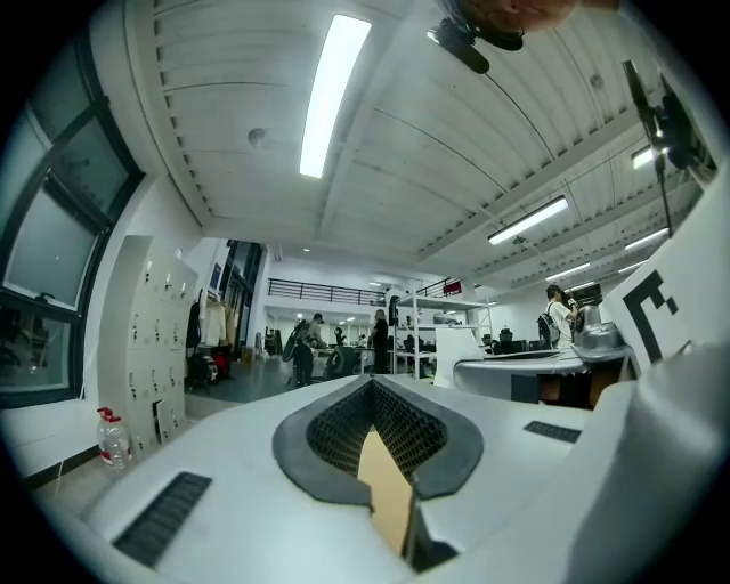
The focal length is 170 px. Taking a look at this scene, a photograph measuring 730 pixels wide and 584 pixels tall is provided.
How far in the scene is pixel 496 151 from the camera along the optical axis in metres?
1.145

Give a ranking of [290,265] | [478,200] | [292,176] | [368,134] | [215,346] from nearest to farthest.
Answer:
[368,134] → [292,176] → [478,200] → [215,346] → [290,265]

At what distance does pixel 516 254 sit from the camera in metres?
2.943

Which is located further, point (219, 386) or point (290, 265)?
point (290, 265)

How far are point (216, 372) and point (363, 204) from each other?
3.385 meters

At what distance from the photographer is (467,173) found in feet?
4.835

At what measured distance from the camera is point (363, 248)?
274.7 cm

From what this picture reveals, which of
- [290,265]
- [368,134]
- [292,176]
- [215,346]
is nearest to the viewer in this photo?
[368,134]

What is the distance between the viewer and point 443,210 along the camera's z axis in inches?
80.89

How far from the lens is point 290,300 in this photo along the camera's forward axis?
489.9cm

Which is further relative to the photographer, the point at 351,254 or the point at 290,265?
the point at 290,265

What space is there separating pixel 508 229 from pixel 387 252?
6.084ft

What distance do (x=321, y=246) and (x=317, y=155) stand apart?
1.558 metres

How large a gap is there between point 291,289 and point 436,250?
423.4 centimetres

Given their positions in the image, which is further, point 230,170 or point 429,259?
point 429,259

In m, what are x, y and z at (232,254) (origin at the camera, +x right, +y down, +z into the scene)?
(-3.262, -0.847, 3.429)

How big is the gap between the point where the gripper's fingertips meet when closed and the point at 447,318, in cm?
294.0

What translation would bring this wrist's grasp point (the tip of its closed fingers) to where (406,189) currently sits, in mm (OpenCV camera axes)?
(414, -1198, 1667)

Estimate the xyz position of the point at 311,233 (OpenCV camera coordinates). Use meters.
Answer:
(-0.869, -0.868, 2.468)

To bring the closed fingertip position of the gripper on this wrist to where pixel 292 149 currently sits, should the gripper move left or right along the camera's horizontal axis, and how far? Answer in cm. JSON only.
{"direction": "left", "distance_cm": 72.2}

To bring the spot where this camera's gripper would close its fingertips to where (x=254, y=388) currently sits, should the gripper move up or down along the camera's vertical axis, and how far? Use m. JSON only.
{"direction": "down", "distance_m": 1.535}

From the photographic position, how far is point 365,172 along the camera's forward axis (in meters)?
1.578

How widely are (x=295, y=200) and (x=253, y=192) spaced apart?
53.3 cm

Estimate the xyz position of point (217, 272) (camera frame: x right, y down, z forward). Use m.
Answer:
(-2.782, -0.338, 2.549)

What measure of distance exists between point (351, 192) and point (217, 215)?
2.040 m

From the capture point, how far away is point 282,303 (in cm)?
484.2

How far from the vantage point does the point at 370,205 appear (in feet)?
6.716
